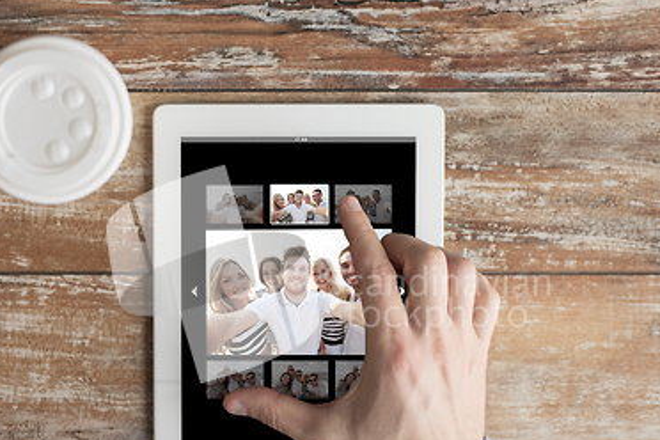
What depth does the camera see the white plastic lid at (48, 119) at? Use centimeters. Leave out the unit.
36.2

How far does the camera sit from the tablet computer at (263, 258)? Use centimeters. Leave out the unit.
39.8

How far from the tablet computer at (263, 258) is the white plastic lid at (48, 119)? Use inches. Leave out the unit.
5.7

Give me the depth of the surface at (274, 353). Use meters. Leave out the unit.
0.400

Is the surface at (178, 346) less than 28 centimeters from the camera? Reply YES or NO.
NO

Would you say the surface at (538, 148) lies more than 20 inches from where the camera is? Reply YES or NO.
NO

